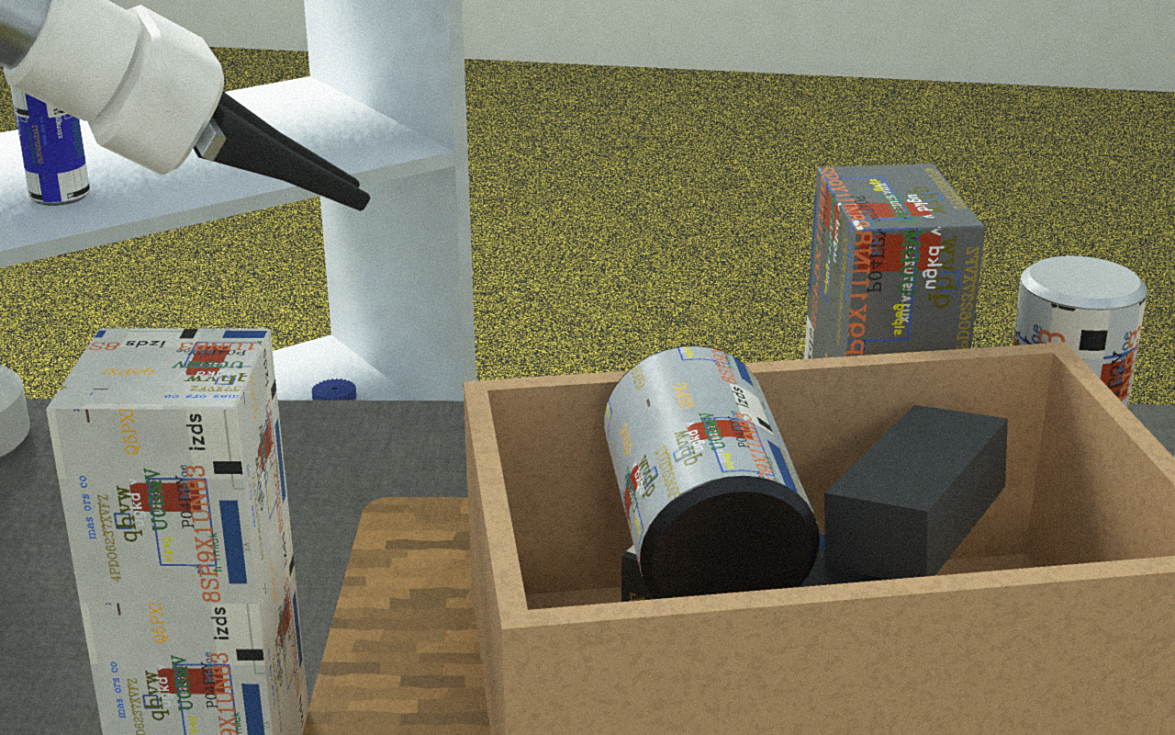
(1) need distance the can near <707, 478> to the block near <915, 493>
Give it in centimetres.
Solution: 10.2
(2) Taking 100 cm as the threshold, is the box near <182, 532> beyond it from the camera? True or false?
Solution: False
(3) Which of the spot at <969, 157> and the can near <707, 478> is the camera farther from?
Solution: spot at <969, 157>
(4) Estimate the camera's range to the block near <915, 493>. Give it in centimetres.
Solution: 67.5
